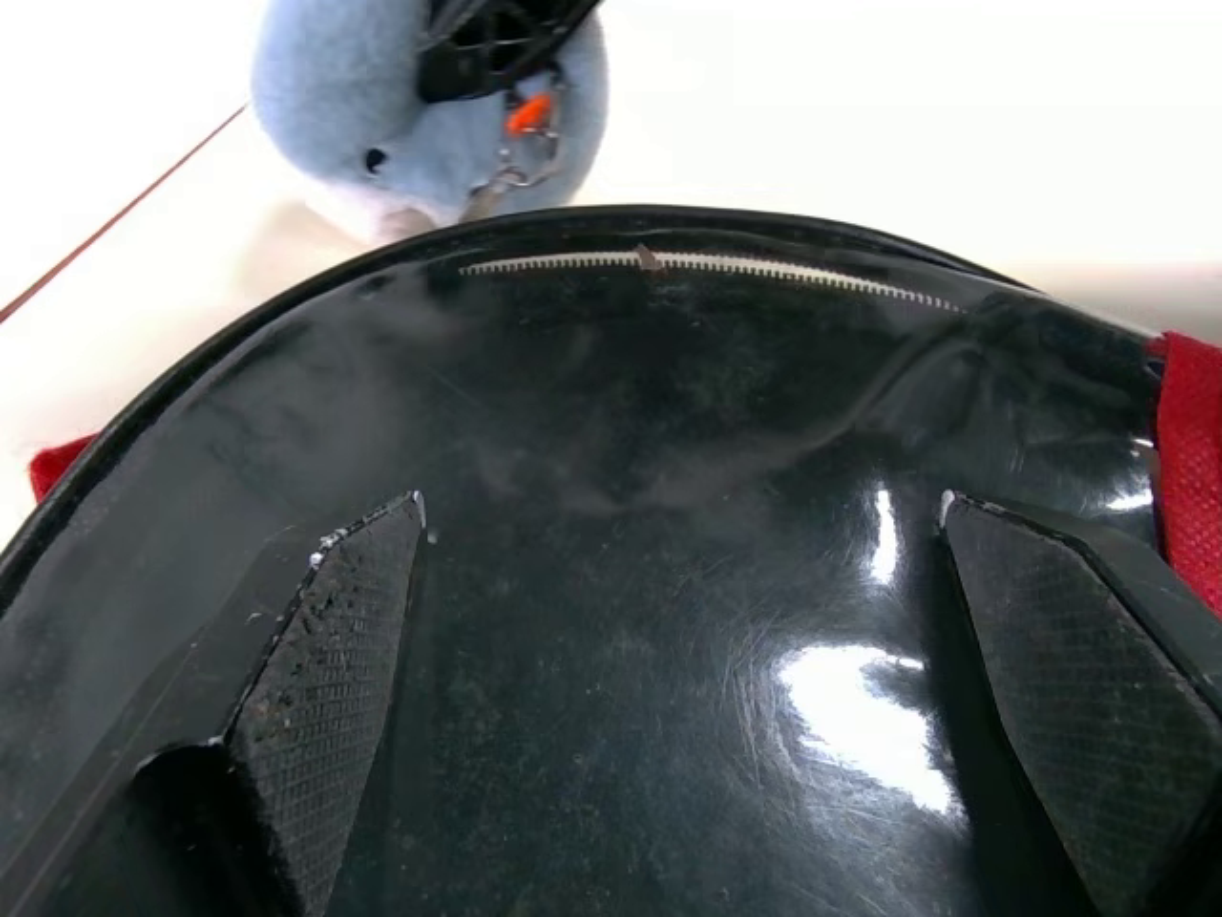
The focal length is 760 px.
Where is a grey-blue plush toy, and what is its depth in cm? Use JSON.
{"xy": [396, 167], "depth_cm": 17.2}
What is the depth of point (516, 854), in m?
0.08
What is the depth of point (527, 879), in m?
0.08
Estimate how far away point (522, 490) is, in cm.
11.3
